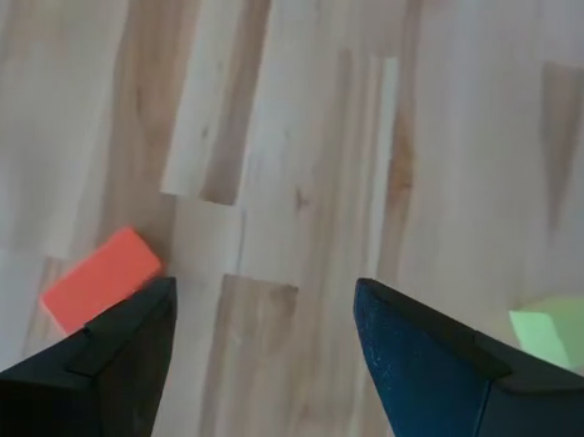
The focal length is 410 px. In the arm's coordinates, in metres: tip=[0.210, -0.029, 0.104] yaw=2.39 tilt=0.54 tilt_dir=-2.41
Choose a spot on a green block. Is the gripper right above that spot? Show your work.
Green block: pixel (562, 325)
Spot straight below the gripper: (243, 302)
Offset right in the picture: about 0.164 m
Offset up in the picture: about -0.013 m
Picture right, in the arm's axes = (cos(yaw), sin(yaw)) = (cos(2.39), sin(2.39)) = (-0.731, 0.683)
Picture up, in the arm's axes = (-sin(yaw), cos(yaw)) = (-0.683, -0.731)
Move = offset right * picture right + offset up * picture up = 0.164 * (-0.731, 0.683) + (-0.013) * (-0.683, -0.731) = (-0.111, 0.122) m
Goal = tip + move = (0.210, -0.029) + (-0.111, 0.122) = (0.099, 0.093) m
Distance to move = sqrt((-0.111)^2 + 0.122^2) = 0.165 m
Lined up (within 0.02 m)? 0.165 >= 0.02, so no
